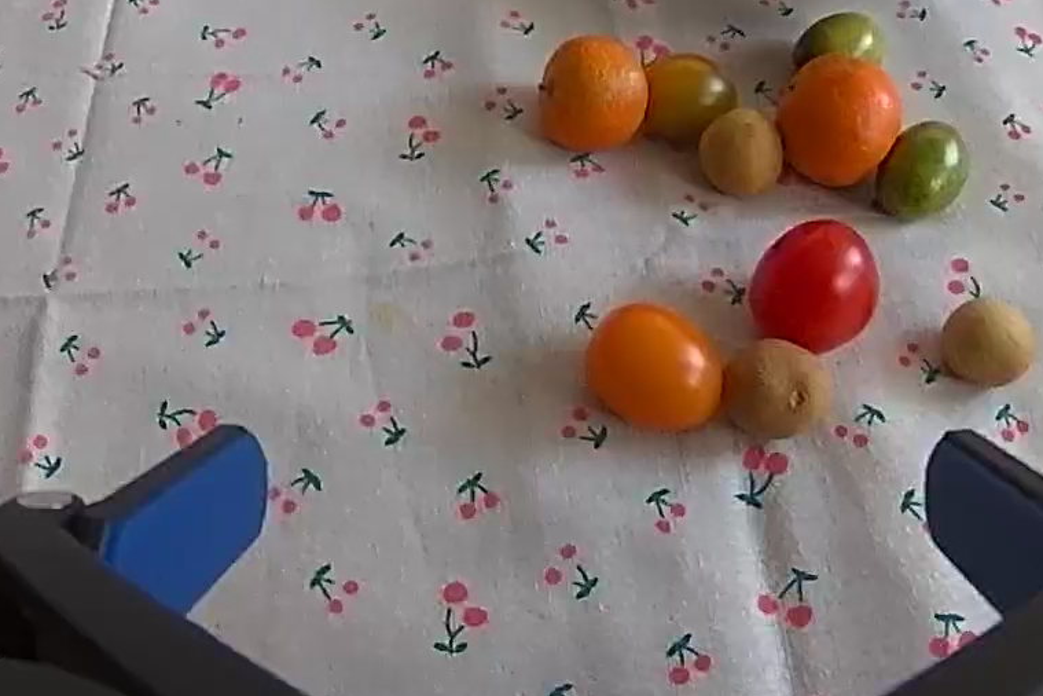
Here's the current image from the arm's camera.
> If someone named the wrong side of the red tomato at column 812, row 292 for the orange tomato at column 652, row 366 from the camera's view, which side would the error say: left or right?
right
> Sorting the image centre and the cherry-print cloth at column 132, row 124 by x ascending, which comes first, the centre or the object?
the object
